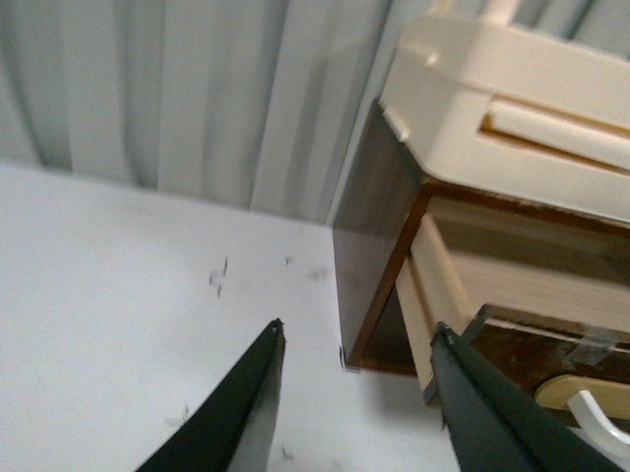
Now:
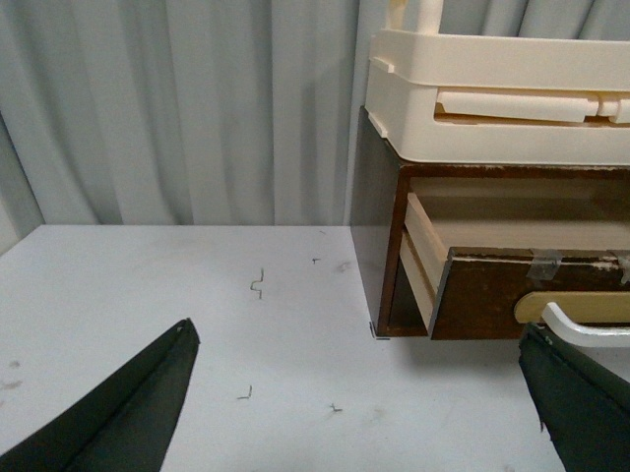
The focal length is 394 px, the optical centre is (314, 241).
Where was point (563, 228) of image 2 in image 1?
[573, 284]
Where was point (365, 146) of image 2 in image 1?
[371, 144]
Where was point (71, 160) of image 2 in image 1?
[18, 86]
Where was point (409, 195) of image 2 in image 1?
[425, 217]
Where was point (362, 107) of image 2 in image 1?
[376, 100]
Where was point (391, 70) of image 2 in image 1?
[430, 63]
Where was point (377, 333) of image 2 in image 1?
[347, 363]
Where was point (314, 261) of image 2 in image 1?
[287, 261]
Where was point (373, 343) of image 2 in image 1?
[340, 374]
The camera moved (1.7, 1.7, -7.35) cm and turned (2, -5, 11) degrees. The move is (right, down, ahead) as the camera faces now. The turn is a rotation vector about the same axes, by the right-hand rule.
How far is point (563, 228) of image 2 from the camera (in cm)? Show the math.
Match in image 1: (573, 284)
Lens distortion: small
Corrected for the turn = (573, 284) rotated by (-2, 5, -11) degrees = (631, 244)
Disparity in x = 631 - 563 = 68 px
Pixels from centre = 631 - 314 = 317 px
Depth = (focal length * move right - pixels from centre * move ahead) / disparity = (394 * 1.7 - 317 * (-7.35)) / 68 = (669.8 - (-2329.95)) / 68 = 2999.75 / 68 = 44.1 cm
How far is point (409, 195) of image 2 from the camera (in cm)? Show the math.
Match in image 1: (425, 217)
Lens distortion: small
Corrected for the turn = (425, 217) rotated by (-2, 5, -11) degrees = (457, 206)
Disparity in x = 457 - 409 = 48 px
Pixels from centre = 457 - 314 = 143 px
Depth = (focal length * move right - pixels from centre * move ahead) / disparity = (394 * 1.7 - 143 * (-7.35)) / 48 = (669.8 - (-1051.05)) / 48 = 1720.85 / 48 = 35.9 cm
